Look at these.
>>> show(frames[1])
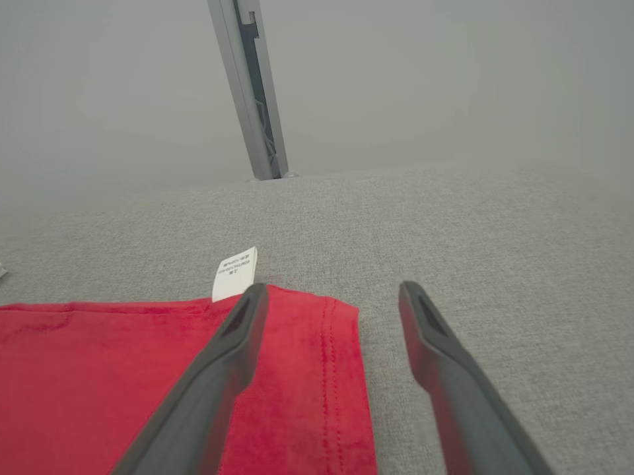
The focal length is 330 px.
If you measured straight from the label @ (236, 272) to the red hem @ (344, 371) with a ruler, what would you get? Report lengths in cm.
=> 8.2 cm
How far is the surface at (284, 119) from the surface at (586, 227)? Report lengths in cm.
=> 49.4 cm
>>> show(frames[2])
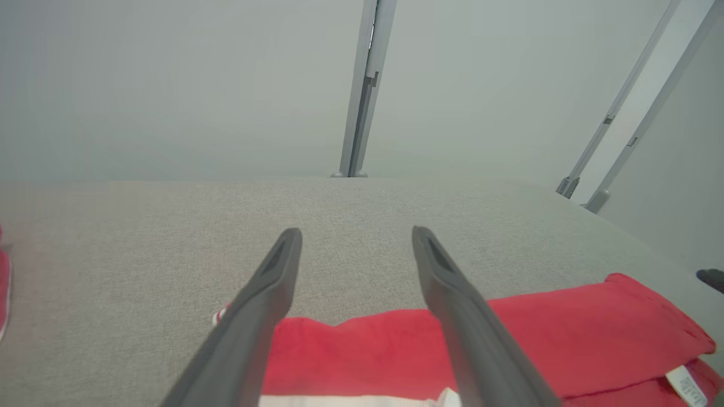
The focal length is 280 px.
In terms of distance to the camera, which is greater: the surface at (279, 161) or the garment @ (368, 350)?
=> the surface at (279, 161)
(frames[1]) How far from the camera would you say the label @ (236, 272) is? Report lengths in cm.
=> 18.1 cm
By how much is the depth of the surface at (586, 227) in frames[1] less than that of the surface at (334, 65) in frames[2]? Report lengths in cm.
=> 37.6 cm
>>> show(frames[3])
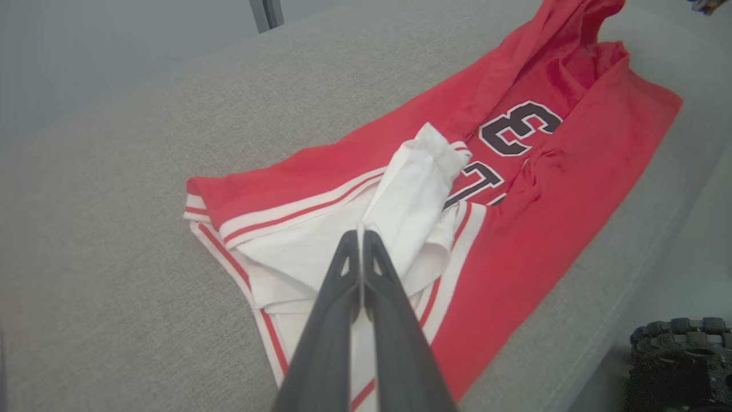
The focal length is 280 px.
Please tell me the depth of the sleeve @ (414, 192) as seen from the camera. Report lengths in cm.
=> 14.9 cm
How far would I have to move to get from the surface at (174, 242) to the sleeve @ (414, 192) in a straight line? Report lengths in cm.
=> 15.5 cm
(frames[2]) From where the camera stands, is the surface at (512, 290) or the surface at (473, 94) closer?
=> the surface at (512, 290)
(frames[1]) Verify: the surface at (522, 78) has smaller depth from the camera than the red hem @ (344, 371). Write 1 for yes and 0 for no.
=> 0
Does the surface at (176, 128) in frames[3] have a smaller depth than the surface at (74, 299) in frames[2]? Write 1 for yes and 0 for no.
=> 0
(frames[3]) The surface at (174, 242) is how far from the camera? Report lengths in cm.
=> 17.9 cm
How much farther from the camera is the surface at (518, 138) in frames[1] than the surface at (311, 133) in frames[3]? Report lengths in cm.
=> 38.6 cm
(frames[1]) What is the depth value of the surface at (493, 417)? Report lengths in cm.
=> 5.8 cm
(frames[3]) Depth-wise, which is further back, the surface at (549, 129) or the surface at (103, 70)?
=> the surface at (103, 70)
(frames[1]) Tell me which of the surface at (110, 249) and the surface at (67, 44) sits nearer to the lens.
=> the surface at (110, 249)
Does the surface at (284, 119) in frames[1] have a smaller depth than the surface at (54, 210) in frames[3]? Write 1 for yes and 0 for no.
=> 0
